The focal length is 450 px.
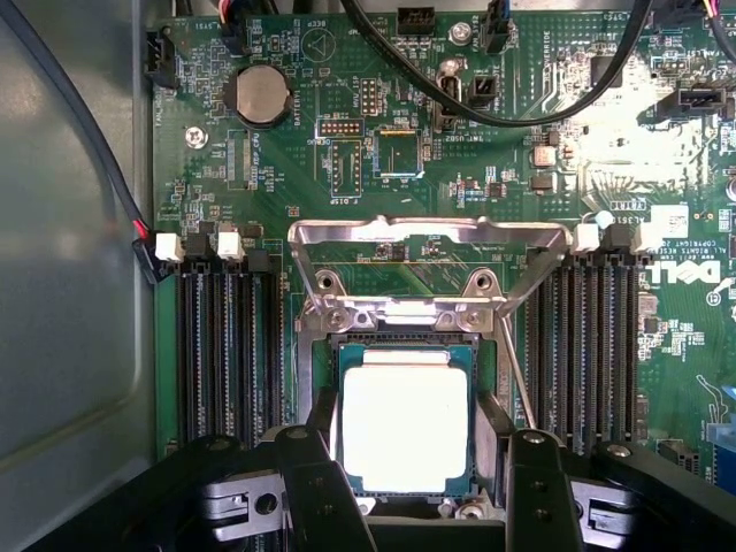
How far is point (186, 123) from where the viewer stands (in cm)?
16.5

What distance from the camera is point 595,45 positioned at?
16.1 centimetres

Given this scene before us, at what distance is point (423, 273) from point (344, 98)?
70mm

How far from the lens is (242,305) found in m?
0.16

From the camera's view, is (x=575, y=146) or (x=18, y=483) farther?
(x=575, y=146)

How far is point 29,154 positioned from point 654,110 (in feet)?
0.64

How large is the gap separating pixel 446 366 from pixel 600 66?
12.1 centimetres

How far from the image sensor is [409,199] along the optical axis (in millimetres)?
164

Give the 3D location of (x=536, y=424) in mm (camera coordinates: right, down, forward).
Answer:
(60, 51, 160)

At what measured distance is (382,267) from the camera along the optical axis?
0.16 metres

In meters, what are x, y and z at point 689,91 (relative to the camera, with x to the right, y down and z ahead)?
(0.108, -0.063, 0.149)

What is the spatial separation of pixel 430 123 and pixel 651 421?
13.5 cm

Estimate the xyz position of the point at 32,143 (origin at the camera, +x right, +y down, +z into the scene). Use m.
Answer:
(-0.083, -0.034, 0.111)

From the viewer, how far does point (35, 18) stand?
112mm

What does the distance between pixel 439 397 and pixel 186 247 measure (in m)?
0.10

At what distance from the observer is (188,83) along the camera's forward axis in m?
0.17

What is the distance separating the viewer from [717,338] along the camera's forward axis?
0.531 feet

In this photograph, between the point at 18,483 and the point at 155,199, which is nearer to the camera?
the point at 18,483

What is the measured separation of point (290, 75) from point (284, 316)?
8.8 centimetres

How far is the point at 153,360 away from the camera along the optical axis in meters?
0.16

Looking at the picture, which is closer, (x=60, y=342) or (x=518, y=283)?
(x=60, y=342)
